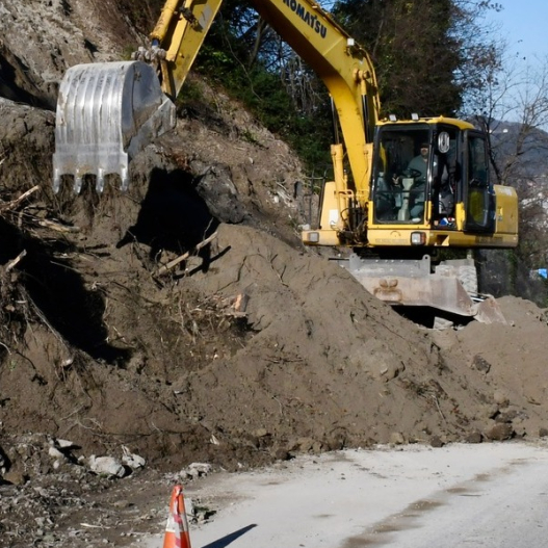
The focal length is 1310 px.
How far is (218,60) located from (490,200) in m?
13.0

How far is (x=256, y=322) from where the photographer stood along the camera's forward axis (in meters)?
14.4

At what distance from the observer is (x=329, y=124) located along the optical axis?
33.7 meters

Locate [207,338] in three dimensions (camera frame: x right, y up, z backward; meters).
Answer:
(-0.69, -0.67, -13.66)

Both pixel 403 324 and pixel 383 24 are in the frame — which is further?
pixel 383 24

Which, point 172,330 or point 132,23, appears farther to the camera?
point 132,23

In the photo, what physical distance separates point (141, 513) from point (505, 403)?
22.5ft

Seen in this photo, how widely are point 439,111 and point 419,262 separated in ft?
62.5

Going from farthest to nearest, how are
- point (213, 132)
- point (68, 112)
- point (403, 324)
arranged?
1. point (213, 132)
2. point (403, 324)
3. point (68, 112)

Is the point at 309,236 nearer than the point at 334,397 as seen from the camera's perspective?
No

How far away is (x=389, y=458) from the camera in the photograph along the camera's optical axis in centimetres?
1255

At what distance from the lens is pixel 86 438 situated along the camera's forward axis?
36.0 feet

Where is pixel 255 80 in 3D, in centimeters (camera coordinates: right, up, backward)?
(-45, 470, -3157)

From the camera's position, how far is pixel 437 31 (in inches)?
1472

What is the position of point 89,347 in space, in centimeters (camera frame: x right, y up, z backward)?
(-176, -70, -1257)

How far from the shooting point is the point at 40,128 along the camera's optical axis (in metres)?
14.7

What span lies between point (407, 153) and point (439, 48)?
19.4m

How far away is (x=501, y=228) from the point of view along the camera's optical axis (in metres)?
20.1

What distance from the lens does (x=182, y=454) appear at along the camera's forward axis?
11.5m

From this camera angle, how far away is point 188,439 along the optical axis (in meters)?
11.7

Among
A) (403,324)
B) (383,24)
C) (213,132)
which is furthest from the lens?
(383,24)

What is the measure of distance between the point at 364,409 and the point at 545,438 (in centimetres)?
223

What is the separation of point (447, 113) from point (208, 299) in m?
25.0
